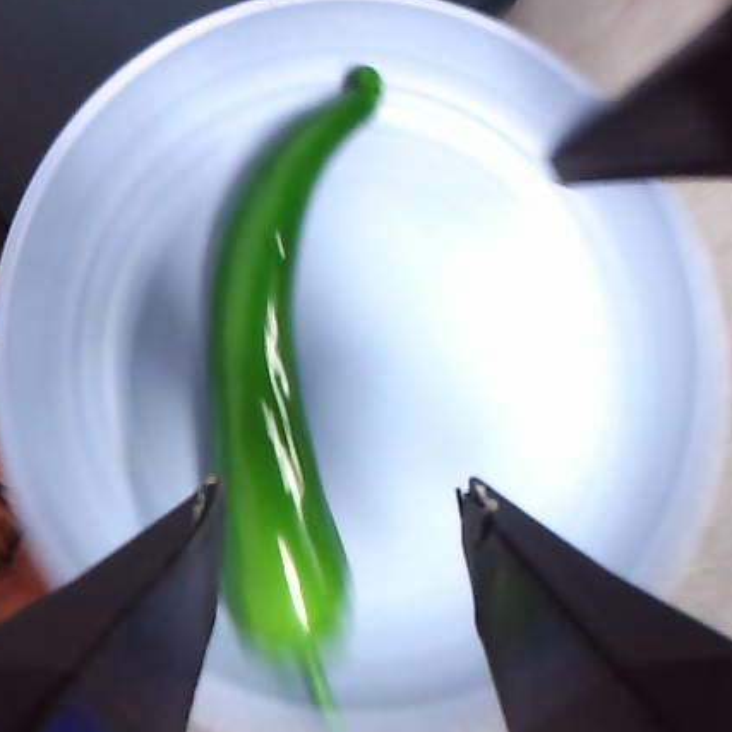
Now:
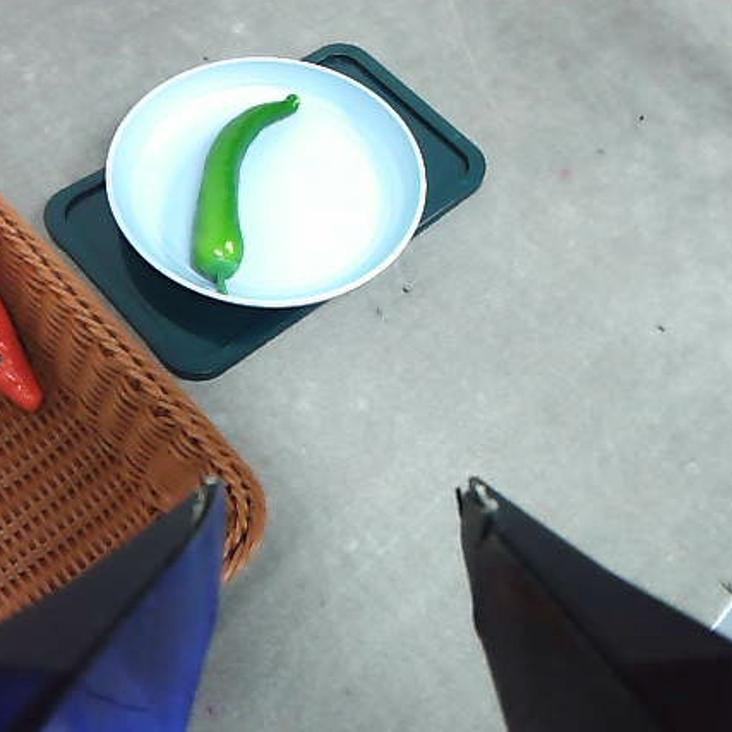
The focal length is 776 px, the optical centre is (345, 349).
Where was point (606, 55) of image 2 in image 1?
out of view
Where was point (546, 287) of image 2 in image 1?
hidden
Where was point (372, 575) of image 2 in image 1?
hidden
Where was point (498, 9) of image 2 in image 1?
out of view
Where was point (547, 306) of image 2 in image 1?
hidden
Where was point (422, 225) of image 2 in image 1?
hidden
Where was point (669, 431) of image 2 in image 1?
[710, 395]
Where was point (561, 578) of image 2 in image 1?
on the gripper
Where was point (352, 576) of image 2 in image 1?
hidden
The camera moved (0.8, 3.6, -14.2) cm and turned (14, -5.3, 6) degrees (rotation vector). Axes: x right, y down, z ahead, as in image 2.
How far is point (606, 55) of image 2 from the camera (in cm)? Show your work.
In image 1: out of view, so can't triangulate
Estimated depth ≈ 61.8 cm
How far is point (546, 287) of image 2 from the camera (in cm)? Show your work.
In image 1: hidden, so can't triangulate
Estimated depth ≈ 50.7 cm
